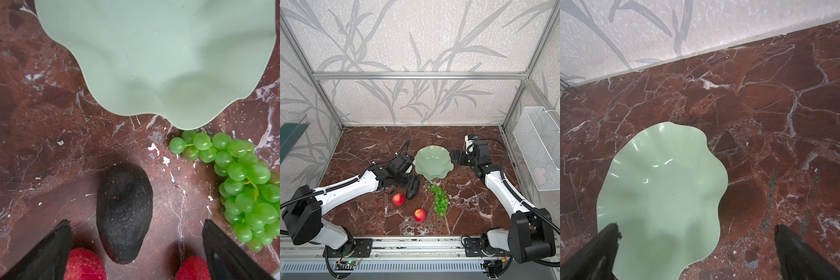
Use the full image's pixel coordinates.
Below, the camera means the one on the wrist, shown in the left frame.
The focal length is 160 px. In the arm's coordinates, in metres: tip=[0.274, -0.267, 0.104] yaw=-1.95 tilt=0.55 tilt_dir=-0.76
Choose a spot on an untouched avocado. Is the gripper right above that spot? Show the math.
Untouched avocado: at (123, 212)
Going straight down, the gripper lands at: (124, 205)
Error right in the picture: about -0.001 m
Error up in the picture: about -0.006 m
Picture right, in the arm's axes = (cos(yaw), sin(yaw)) = (cos(-1.95), sin(-1.95)) = (-0.370, -0.929)
Picture up, in the arm's axes = (-sin(yaw), cos(yaw)) = (0.929, -0.370)
Move = error right * picture right + error up * picture up = -0.001 * (-0.370, -0.929) + (-0.006) * (0.929, -0.370) = (-0.005, 0.003) m
Goal = tip + move = (0.274, -0.267) + (-0.005, 0.003) = (0.269, -0.264) m
Distance to move = sqrt((-0.005)^2 + 0.003^2) = 0.006 m
Lined up (within 0.02 m)? 0.006 < 0.02, so yes
